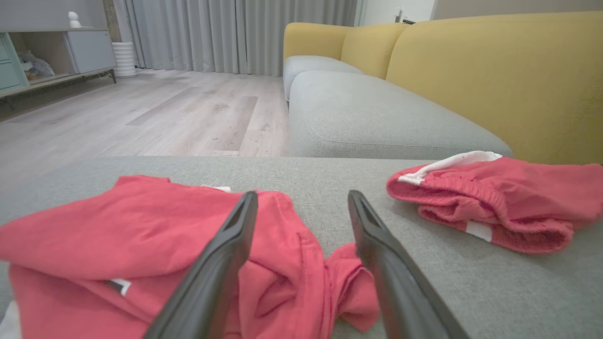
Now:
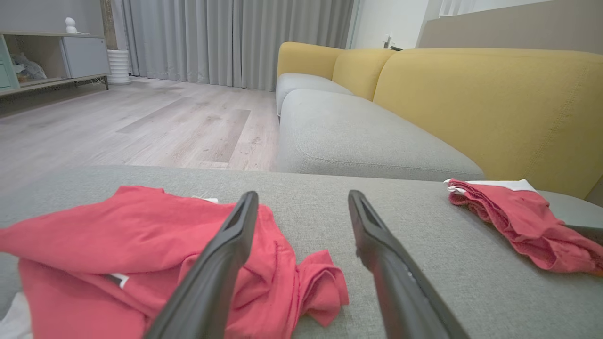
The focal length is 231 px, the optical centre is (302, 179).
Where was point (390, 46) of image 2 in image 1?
[402, 20]
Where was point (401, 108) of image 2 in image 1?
[416, 85]
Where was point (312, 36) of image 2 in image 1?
[318, 15]
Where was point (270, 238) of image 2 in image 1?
[291, 229]
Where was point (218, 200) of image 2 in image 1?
[231, 189]
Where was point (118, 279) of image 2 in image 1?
[120, 286]
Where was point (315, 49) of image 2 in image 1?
[322, 28]
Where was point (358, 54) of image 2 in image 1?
[368, 30]
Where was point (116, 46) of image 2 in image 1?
[120, 38]
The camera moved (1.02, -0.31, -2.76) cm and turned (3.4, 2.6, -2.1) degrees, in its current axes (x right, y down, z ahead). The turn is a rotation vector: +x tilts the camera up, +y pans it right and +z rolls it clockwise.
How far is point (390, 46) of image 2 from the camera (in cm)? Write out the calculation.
Match in image 1: (402, 20)
Lens distortion: small
Without the rotation = (402, 20) rotated by (-3.4, -2.6, 2.1) degrees = (392, 45)
Parallax in x = 392 - 390 = 2 px, too small to triangulate
Depth ≈ 198.8 cm
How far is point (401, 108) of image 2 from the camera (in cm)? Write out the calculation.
Match in image 1: (416, 85)
Lens distortion: small
Without the rotation = (416, 85) rotated by (-3.4, -2.6, 2.1) degrees = (404, 106)
Parallax in x = 404 - 401 = 3 px, too small to triangulate
Depth ≈ 119.6 cm
